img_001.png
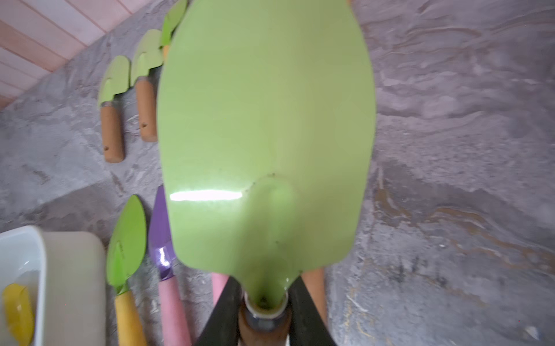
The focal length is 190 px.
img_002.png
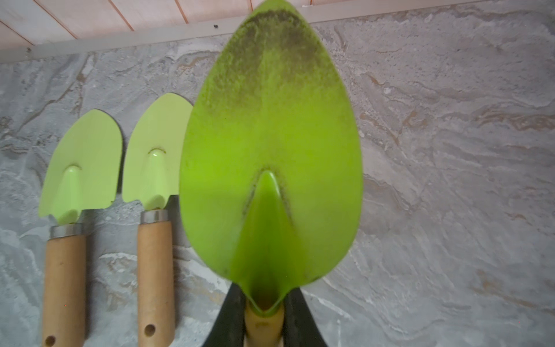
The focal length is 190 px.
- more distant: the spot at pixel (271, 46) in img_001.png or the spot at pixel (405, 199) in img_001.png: the spot at pixel (405, 199) in img_001.png
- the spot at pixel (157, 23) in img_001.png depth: 315 millimetres
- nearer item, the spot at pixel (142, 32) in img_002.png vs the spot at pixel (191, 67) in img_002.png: the spot at pixel (191, 67) in img_002.png
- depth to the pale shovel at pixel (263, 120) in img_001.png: 64 millimetres
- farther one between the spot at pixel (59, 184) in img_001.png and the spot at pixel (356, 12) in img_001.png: the spot at pixel (59, 184) in img_001.png
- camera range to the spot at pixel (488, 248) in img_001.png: 136 millimetres
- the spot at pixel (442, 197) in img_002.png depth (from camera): 140 millimetres
